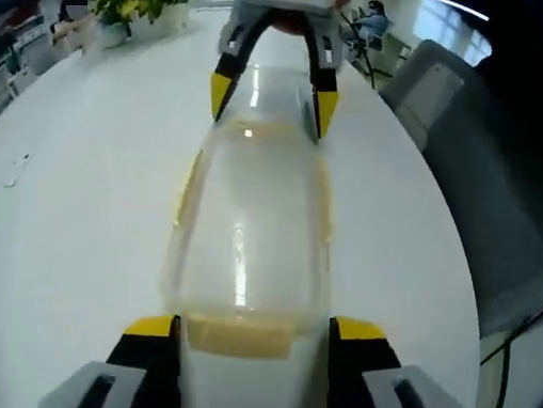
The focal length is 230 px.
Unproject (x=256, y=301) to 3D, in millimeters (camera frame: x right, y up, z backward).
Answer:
(-9, -62, -133)

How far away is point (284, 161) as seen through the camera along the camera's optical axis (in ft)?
0.683

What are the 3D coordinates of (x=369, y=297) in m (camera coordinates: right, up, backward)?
(0.073, -0.067, -0.144)

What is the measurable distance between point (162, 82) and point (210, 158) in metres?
0.213

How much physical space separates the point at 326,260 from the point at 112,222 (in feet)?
0.567

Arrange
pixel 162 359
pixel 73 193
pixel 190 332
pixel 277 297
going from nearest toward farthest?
pixel 162 359
pixel 190 332
pixel 277 297
pixel 73 193

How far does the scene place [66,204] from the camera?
0.502ft

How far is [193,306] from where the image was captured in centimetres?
12.4

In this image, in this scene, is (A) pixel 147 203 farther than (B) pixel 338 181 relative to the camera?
No

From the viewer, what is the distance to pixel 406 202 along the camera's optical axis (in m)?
0.203

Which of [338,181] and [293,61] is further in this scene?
[293,61]

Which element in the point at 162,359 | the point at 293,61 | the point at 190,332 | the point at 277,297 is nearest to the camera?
the point at 162,359

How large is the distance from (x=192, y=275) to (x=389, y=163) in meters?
0.232

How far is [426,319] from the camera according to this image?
13.5cm

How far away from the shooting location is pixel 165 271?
0.448ft

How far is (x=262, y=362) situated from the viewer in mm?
112

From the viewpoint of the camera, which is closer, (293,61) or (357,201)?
(357,201)

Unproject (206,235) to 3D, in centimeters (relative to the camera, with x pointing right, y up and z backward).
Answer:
(-4.7, -2.2, -15.6)

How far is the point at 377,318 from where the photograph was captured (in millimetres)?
135

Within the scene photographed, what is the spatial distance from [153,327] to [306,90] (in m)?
0.340

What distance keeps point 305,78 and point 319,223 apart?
11.10 inches

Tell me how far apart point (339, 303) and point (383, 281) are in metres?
0.043

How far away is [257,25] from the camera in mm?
159
